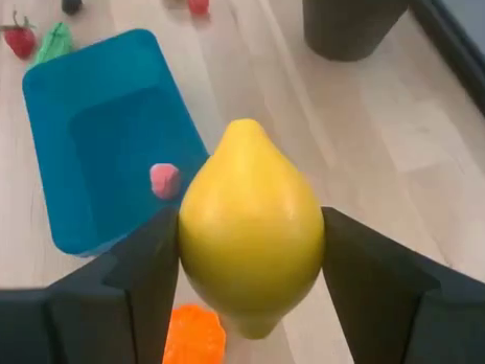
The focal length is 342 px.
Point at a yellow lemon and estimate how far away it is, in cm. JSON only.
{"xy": [251, 227], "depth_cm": 8.8}
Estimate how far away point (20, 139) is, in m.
0.364
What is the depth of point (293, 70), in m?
0.372
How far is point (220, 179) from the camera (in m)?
0.096
